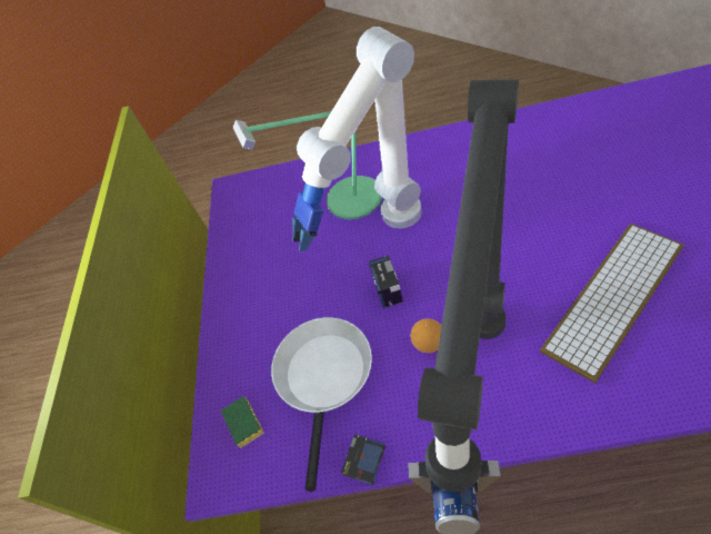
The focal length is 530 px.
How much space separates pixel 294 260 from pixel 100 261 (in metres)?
0.50

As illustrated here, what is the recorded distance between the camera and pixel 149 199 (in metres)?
1.54

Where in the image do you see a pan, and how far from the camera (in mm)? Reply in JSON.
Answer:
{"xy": [320, 374], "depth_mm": 1254}

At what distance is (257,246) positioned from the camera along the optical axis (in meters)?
1.54

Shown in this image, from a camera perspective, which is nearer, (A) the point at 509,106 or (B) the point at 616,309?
(A) the point at 509,106

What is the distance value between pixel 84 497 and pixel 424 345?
2.445 feet

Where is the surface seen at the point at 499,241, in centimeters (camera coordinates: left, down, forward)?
(-28.2, -4.9, 103.1)

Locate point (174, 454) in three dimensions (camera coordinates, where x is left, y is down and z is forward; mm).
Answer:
(472, 489, 1376)

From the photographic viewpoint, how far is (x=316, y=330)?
51.53 inches

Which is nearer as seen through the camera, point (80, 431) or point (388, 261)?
point (80, 431)

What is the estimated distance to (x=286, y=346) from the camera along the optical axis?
4.217 ft

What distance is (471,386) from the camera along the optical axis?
0.65 m

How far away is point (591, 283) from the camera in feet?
4.08

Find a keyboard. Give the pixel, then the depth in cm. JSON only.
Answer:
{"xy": [611, 302], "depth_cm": 120.3}

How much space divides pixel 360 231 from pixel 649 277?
733mm

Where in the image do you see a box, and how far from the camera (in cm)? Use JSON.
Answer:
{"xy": [363, 460], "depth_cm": 109.4}

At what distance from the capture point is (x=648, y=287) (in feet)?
3.96

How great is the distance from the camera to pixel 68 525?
200.7 centimetres

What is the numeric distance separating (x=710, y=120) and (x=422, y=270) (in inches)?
36.84

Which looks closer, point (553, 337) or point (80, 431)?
point (80, 431)

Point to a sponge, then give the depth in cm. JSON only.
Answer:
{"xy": [241, 422], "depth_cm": 119.2}
